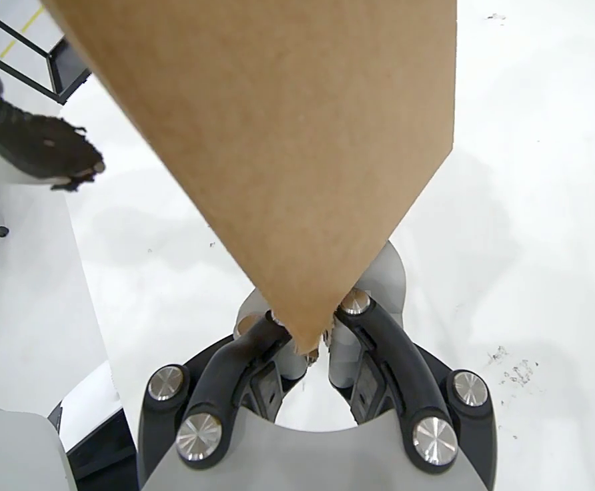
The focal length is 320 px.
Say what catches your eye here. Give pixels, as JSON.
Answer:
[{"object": "carton", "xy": [269, 43]}]

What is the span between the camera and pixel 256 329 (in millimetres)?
85

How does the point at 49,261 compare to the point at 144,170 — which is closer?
the point at 144,170

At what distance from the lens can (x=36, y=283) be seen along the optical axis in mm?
1525

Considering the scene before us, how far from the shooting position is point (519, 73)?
214mm

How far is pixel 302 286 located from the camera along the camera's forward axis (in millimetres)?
85

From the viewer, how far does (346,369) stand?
9.5cm

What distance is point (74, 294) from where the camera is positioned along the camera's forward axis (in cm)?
139.8

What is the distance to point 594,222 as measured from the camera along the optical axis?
0.18m

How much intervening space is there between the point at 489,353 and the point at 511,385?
2.1cm

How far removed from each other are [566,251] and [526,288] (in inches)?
1.36

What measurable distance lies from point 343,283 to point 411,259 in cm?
14.3

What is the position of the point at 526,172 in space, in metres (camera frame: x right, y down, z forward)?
(0.154, -0.047, 0.199)

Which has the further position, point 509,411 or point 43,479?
point 43,479

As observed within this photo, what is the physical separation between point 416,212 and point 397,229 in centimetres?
1.9

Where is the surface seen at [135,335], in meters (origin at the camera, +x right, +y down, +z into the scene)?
(-0.154, 0.087, 0.320)

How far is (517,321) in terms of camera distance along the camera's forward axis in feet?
0.61

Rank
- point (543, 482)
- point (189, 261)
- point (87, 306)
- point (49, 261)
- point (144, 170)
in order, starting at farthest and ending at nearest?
point (49, 261) → point (87, 306) → point (144, 170) → point (189, 261) → point (543, 482)
